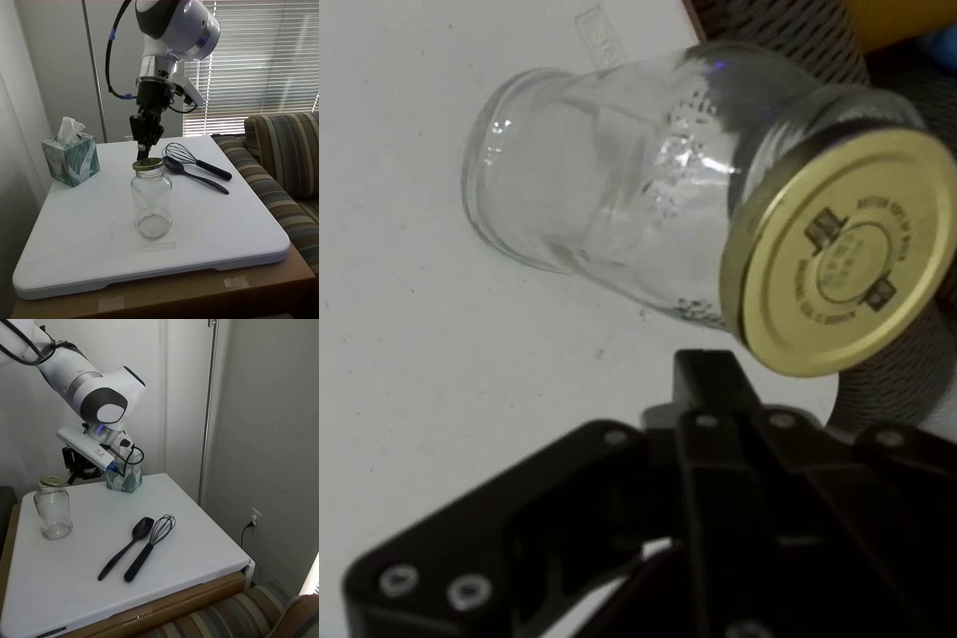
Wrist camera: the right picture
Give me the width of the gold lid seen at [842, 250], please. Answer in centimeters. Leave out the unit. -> 6.6
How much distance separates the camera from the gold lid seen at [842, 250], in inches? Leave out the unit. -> 6.1
